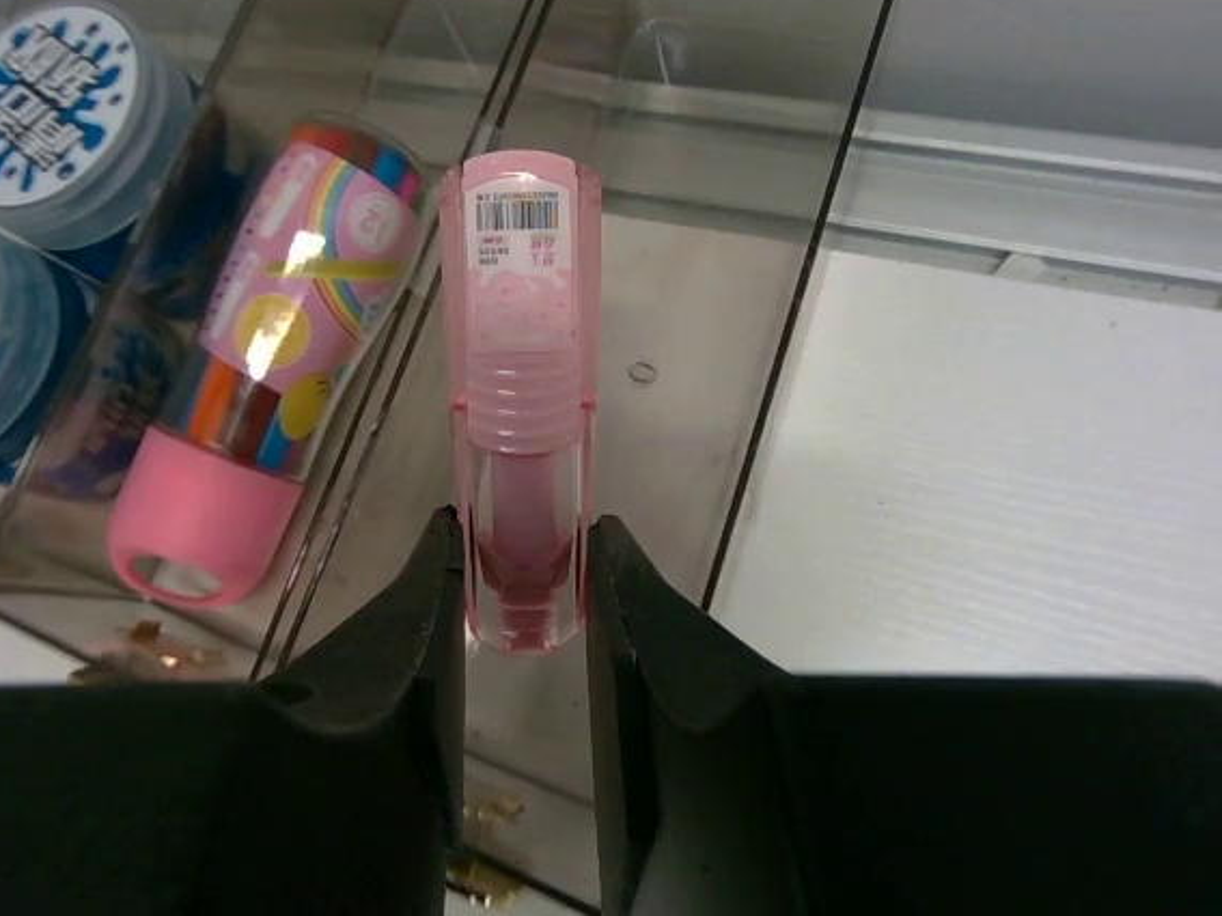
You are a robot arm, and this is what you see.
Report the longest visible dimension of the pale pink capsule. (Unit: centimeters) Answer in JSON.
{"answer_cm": 8.5}
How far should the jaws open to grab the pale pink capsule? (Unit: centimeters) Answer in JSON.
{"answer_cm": 2.4}
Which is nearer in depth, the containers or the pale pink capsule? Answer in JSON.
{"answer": "pale pink capsule"}
